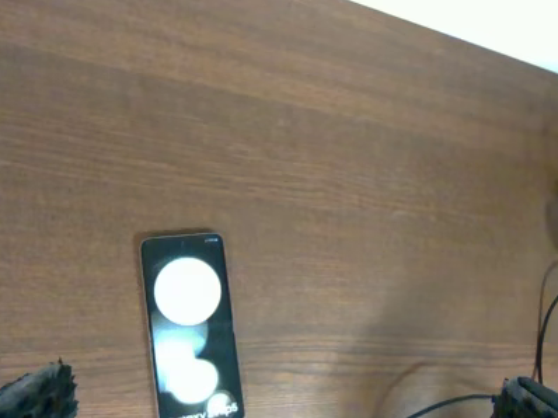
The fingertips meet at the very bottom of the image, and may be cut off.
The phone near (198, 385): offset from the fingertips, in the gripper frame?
Left: 7.9 centimeters, down: 20.6 centimeters and forward: 21.6 centimeters
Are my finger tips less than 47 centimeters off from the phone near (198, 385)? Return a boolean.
True
